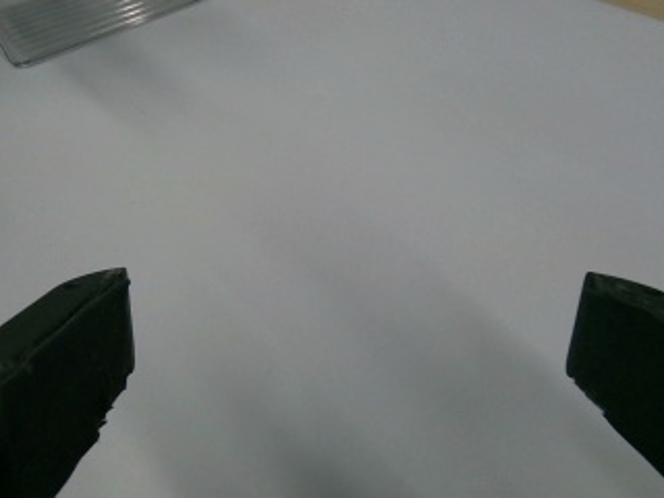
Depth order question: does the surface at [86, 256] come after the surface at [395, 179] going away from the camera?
no
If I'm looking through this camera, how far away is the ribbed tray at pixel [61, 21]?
approximately 32.2 centimeters
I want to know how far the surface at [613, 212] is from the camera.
approximately 21.2 centimeters
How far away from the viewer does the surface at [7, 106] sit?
approximately 25.6 centimeters
